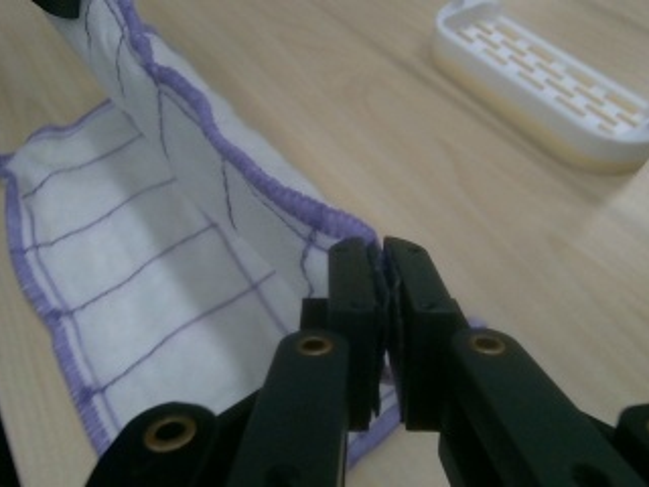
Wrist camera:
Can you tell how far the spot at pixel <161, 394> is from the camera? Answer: Approximately 0.188 m
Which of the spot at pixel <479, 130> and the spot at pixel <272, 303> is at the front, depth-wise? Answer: The spot at pixel <272, 303>
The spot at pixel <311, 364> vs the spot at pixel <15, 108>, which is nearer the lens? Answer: The spot at pixel <311, 364>
